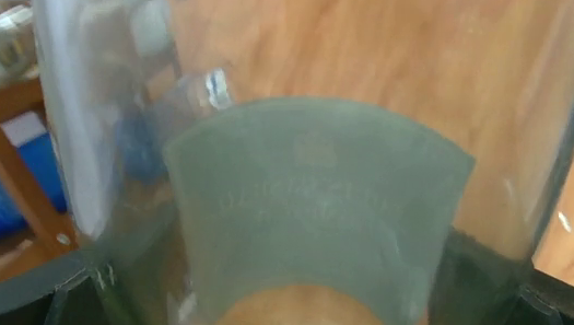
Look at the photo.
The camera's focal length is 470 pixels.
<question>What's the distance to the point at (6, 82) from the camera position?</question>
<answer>36.6cm.</answer>
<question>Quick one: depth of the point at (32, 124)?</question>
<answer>40.6cm.</answer>
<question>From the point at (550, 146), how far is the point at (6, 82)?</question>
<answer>42.7cm.</answer>
